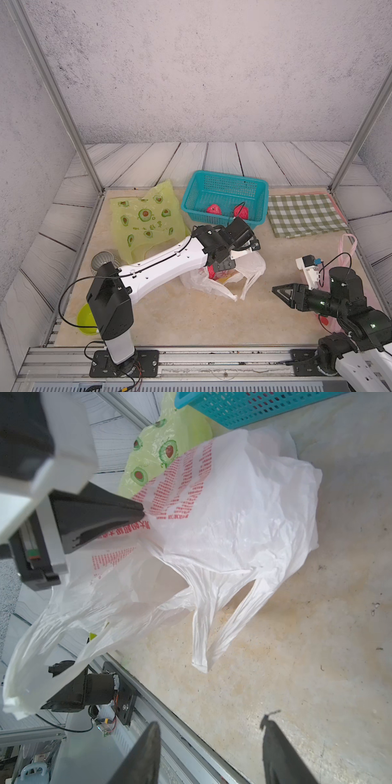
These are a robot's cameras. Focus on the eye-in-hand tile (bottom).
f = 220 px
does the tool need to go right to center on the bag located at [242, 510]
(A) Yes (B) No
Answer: A
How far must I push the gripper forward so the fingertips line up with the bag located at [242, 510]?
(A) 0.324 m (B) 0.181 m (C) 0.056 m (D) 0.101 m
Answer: D
